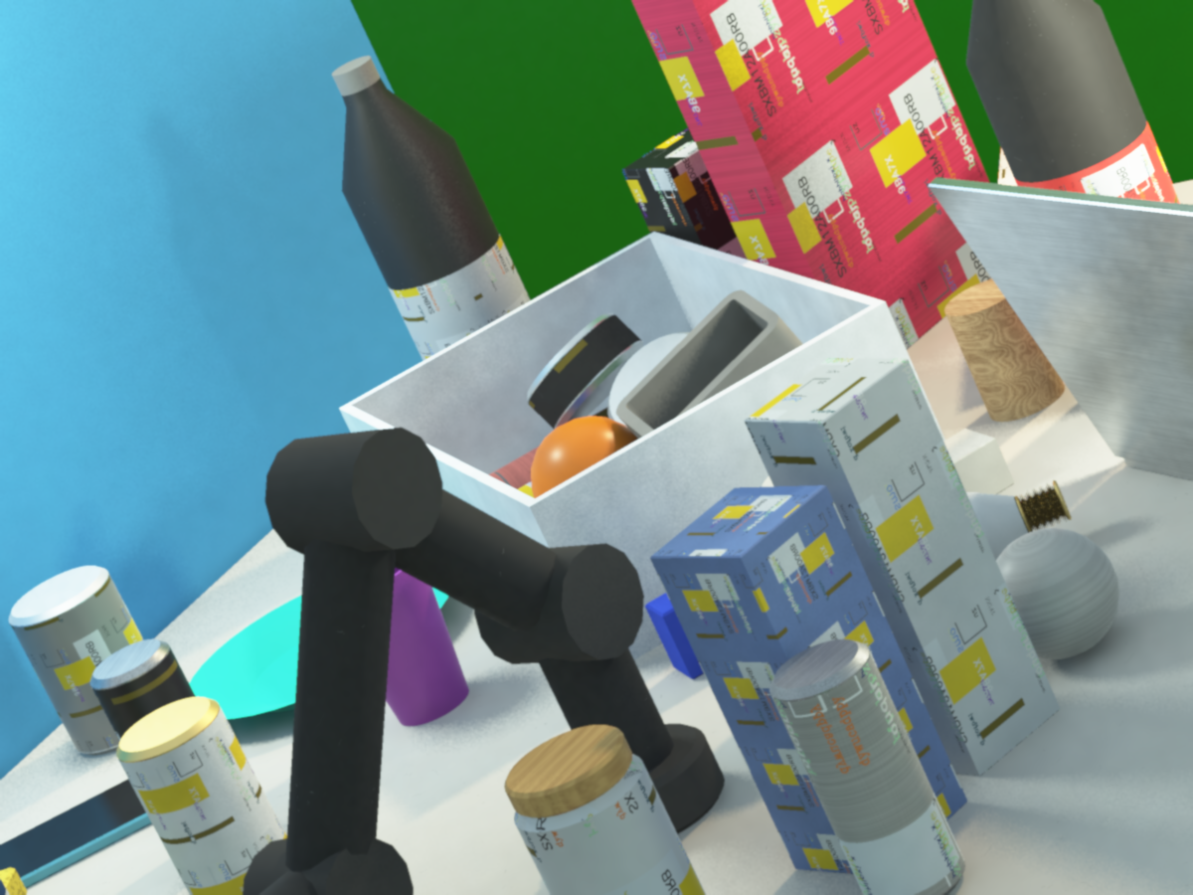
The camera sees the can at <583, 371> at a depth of 2.6 m.
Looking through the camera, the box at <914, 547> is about 2.0 m away.
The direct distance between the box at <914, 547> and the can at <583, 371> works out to 0.6 m.
